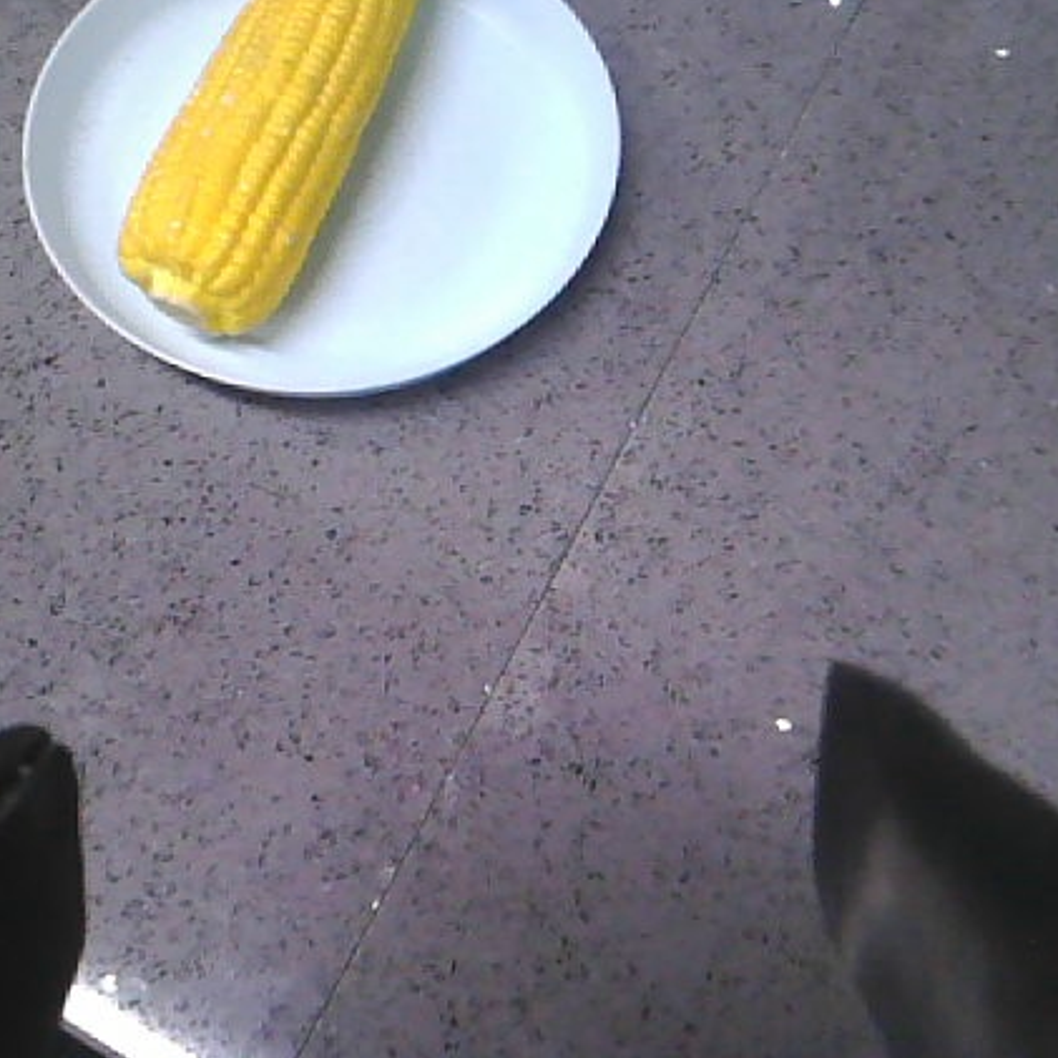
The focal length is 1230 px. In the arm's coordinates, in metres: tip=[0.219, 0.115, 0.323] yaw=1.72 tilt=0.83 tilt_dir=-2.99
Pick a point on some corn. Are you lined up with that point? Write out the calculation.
Corn: at (242, 182)
Spot straight below the gripper: (473, 988)
Offset right in the picture ≈ -0.057 m
Offset up in the picture ≈ 0.204 m
Picture right, in the arm's axes = (cos(yaw), sin(yaw)) = (cos(1.72), sin(1.72)) = (-0.149, 0.989)
Picture up, in the arm's axes = (-sin(yaw), cos(yaw)) = (-0.989, -0.149)
Move = offset right * picture right + offset up * picture up = -0.057 * (-0.149, 0.989) + 0.204 * (-0.989, -0.149) = (-0.193, -0.087) m
Goal = tip + move = (0.219, 0.115) + (-0.193, -0.087) = (0.026, 0.028) m
Length of the move = sqrt((-0.193)^2 + (-0.087)^2) = 0.212 m
Lined up (within 0.02 m)? 0.212 >= 0.02, so no
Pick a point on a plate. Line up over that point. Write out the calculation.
Plate: at (476, 197)
Spot straight below the gripper: (473, 988)
Offset right in the picture ≈ 0.008 m
Offset up in the picture ≈ 0.232 m
Picture right, in the arm's axes = (cos(yaw), sin(yaw)) = (cos(1.72), sin(1.72)) = (-0.149, 0.989)
Picture up, in the arm's axes = (-sin(yaw), cos(yaw)) = (-0.989, -0.149)
Move = offset right * picture right + offset up * picture up = 0.008 * (-0.149, 0.989) + 0.232 * (-0.989, -0.149) = (-0.231, -0.027) m
Goal = tip + move = (0.219, 0.115) + (-0.231, -0.027) = (-0.012, 0.088) m
Length of the move = sqrt((-0.231)^2 + (-0.027)^2) = 0.233 m
Lined up already (within 0.02 m)? 0.233 >= 0.02, so no
